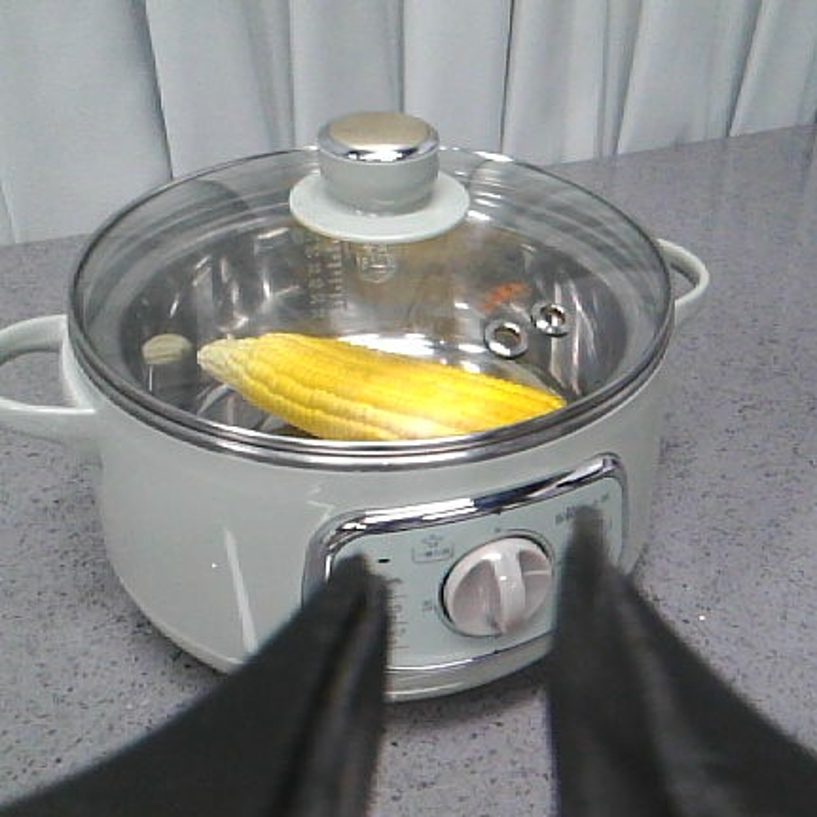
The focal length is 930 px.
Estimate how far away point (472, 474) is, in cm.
29.6
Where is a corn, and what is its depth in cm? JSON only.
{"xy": [340, 389], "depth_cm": 39.7}
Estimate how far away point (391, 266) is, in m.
0.35
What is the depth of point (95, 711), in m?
0.36
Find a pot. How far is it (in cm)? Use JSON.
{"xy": [381, 237], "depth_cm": 33.7}
